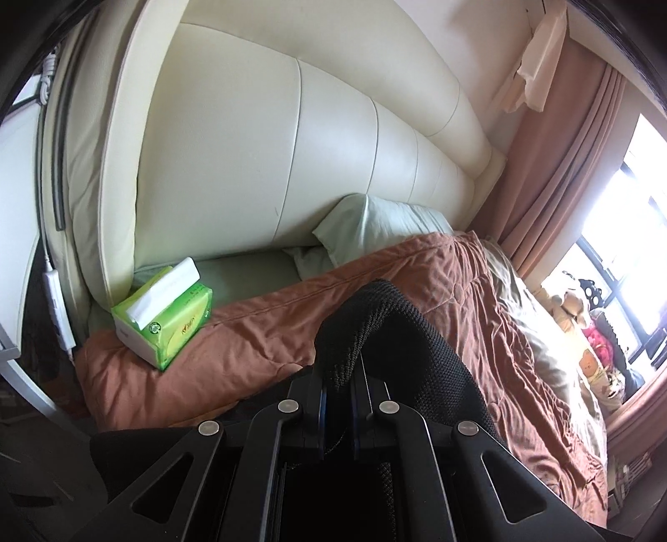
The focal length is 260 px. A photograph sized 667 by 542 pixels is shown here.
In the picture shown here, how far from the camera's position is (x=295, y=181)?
1.273 feet

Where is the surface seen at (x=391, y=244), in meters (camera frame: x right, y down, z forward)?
(0.112, -0.090, 0.489)

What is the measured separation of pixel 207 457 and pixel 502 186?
5.390ft

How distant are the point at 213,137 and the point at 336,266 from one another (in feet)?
1.042

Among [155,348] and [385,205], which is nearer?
[155,348]

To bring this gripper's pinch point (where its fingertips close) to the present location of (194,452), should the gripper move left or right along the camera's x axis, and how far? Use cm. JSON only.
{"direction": "left", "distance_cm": 3.8}

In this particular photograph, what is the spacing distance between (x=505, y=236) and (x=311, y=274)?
4.305 ft

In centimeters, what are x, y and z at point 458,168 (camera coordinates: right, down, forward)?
(53.6, -52.5, 92.3)

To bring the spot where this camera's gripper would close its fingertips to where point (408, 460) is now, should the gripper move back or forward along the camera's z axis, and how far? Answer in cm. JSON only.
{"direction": "back", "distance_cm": 7.8}

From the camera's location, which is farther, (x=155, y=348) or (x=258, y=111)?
(x=258, y=111)

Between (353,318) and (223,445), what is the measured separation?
0.080 meters

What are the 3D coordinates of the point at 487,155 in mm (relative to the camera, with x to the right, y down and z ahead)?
(824, -722, 1054)

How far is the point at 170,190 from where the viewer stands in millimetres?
260

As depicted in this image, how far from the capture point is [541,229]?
1.056 m

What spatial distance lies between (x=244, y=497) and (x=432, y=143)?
0.894 m

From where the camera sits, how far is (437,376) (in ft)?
0.392

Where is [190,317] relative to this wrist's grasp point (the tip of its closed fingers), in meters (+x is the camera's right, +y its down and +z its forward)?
(-0.180, 0.000, 0.153)

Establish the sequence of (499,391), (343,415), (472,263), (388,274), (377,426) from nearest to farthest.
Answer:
(377,426) < (343,415) < (388,274) < (499,391) < (472,263)

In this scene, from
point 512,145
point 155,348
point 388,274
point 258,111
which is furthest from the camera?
point 512,145

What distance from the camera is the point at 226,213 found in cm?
34.6

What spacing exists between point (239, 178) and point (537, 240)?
1515 millimetres

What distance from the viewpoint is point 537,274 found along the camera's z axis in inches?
46.43

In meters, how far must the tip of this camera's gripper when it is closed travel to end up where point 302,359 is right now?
0.263

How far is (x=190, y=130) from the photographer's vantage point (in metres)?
0.230

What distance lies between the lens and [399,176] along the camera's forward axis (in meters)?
0.593

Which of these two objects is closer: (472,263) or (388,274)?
(388,274)

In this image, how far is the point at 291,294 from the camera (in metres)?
0.418
